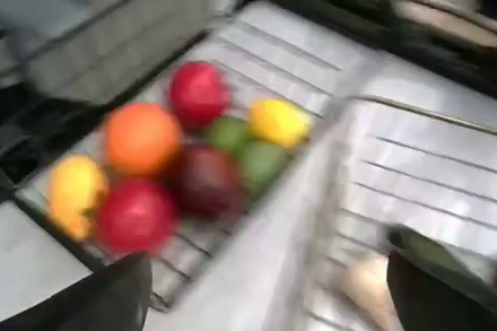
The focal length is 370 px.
If you scatter-plot the objects' pixel coordinates on matplotlib's default y-up axes without inverting them, which of the yellow lemon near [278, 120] or the red tomato near [137, 210] is plotted higher?
the red tomato

Relative to the orange near [142, 129], is steering to the right a move away from or toward it?
away from

Which object has less sideways clearance from the picture's left border, the yellow lemon or the orange near [142, 129]?
the orange

In a mirror-image copy of the picture, is the red tomato near [137, 210] farther right than the yellow lemon?
yes

